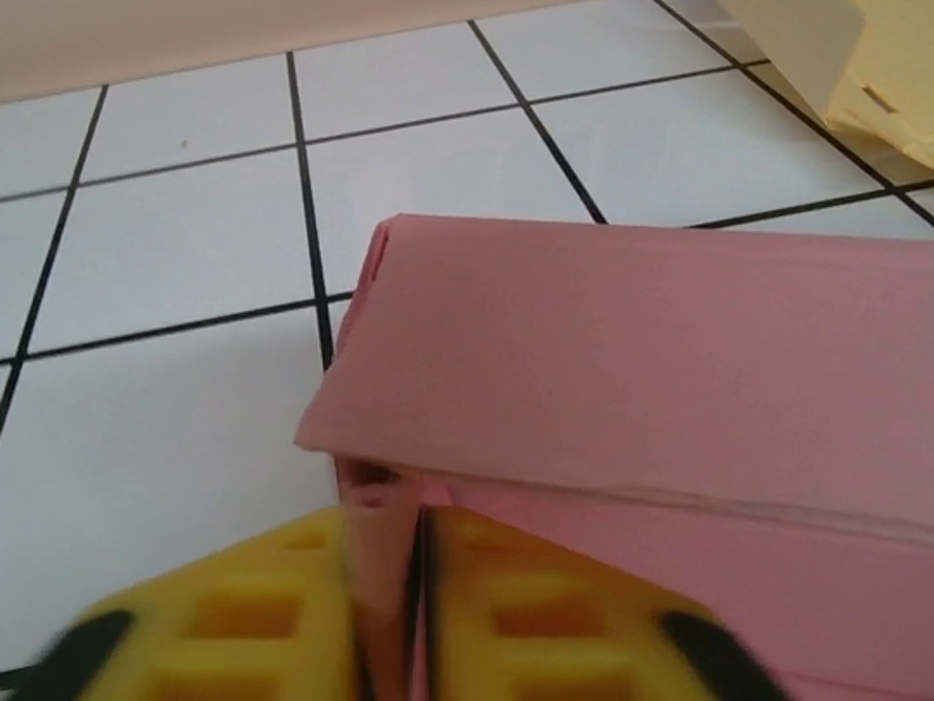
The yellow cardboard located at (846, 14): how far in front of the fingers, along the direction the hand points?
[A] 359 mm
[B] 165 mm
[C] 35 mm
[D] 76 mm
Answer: [B]
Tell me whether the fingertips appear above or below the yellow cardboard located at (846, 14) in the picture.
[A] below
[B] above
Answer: [A]
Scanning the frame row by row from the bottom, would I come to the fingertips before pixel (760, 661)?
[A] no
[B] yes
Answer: [A]
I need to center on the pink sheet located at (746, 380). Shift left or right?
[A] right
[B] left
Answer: [A]
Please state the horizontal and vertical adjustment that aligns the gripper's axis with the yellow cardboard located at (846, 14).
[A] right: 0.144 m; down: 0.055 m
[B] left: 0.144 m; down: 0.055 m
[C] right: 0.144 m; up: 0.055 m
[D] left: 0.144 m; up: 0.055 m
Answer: [C]
